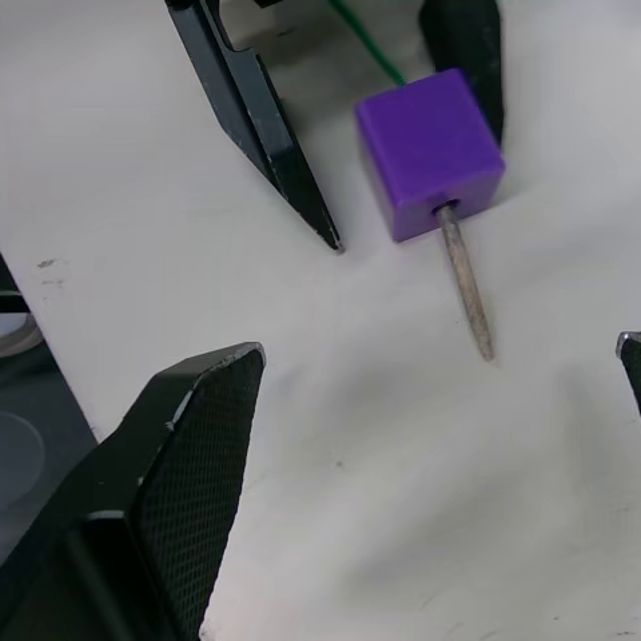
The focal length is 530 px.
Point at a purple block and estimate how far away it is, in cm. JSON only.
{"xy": [433, 154], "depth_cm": 12.7}
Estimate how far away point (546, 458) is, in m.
0.128
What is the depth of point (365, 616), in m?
0.121
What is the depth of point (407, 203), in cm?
12.6
